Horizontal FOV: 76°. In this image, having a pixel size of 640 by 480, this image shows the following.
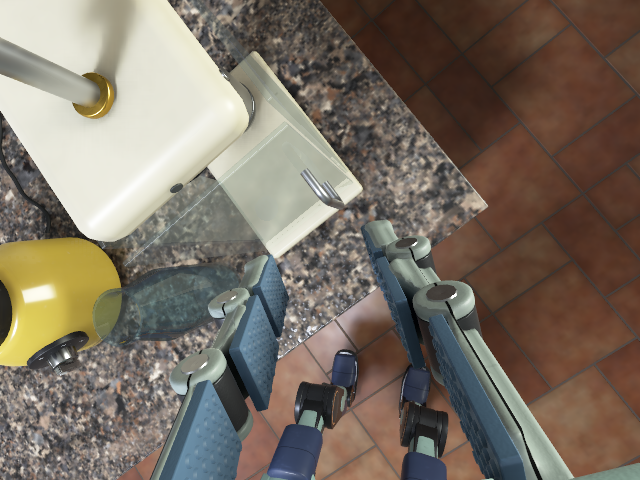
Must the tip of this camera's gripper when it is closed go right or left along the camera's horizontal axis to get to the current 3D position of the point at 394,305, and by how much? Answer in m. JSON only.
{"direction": "right", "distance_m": 0.020}

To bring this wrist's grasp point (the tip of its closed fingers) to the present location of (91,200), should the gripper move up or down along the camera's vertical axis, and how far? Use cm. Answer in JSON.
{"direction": "up", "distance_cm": 3.9}

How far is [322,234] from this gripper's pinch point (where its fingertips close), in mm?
368

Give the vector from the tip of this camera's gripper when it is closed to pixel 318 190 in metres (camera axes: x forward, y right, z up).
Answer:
(0.159, -0.003, 0.058)

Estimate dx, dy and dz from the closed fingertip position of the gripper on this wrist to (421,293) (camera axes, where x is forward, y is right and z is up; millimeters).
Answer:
(-57, 26, 3)

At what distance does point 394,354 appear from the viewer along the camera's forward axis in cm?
141.8

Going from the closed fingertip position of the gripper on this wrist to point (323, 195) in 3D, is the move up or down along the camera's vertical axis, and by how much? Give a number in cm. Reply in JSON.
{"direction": "up", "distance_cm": 5.4}

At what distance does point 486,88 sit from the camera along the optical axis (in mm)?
1340

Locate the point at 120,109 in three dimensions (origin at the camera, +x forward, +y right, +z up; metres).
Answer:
(0.217, -0.106, 0.070)

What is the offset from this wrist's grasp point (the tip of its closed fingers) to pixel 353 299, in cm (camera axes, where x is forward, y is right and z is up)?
(36.0, 4.2, -5.9)

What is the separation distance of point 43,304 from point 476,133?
1.284m

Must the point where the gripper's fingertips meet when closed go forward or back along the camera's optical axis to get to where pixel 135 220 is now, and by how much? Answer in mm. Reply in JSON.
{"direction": "forward", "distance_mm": 64}

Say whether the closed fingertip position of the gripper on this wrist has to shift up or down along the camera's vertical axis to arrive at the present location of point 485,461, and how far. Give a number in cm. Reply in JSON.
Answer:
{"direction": "down", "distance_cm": 2.1}

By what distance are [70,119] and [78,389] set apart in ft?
1.802

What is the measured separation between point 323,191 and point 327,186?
80mm

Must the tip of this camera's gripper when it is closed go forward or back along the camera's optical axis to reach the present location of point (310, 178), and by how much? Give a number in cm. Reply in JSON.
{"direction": "forward", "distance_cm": 16.0}

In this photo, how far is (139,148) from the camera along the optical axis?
215mm

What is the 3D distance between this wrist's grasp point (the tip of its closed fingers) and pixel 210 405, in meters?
0.077

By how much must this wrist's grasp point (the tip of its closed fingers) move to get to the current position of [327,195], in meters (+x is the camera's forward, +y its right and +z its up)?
(0.163, 0.004, 0.054)

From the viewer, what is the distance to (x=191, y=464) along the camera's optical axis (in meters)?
0.087
